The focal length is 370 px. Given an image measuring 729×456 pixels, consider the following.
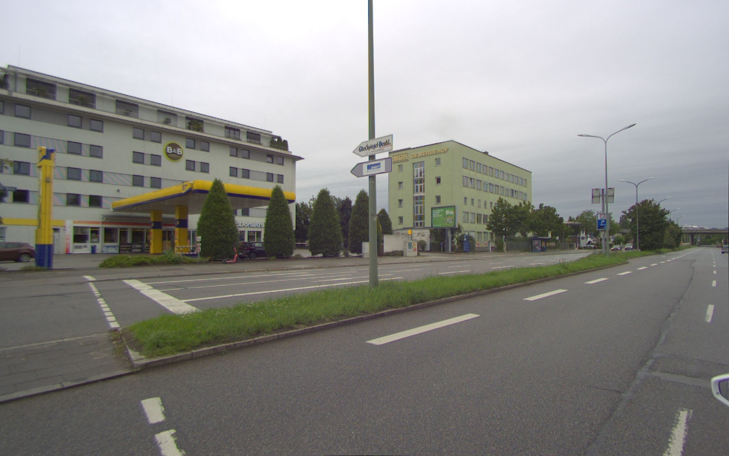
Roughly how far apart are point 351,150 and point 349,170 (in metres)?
0.47

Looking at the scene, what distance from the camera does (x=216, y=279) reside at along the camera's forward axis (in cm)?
1376

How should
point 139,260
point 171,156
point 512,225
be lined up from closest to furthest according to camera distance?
point 139,260 → point 171,156 → point 512,225

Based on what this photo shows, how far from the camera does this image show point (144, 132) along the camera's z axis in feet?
149

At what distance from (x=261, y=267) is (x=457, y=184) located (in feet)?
175

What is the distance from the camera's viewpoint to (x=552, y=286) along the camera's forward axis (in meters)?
11.8

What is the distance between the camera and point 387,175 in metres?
76.0

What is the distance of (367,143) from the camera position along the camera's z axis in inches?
334

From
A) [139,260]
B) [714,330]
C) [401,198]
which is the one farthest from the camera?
[401,198]

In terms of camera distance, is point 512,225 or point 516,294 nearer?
point 516,294

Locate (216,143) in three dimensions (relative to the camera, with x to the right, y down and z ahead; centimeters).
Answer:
(-2110, -1176, 5218)

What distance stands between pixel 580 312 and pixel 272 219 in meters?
23.9

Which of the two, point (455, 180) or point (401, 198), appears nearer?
point (455, 180)

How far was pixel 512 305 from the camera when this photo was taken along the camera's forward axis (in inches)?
333

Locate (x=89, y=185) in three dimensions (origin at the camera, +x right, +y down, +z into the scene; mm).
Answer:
(-30724, -4843, 41368)

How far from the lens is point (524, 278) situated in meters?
12.9

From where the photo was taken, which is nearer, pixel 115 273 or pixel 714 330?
pixel 714 330

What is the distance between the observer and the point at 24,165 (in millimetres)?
37744

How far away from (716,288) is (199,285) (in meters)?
16.7

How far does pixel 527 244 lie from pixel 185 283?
64.4m

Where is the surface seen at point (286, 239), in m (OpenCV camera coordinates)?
(-6.23, 0.64, 28.69)

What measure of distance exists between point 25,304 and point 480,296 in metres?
10.5

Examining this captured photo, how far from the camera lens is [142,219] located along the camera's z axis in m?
45.1
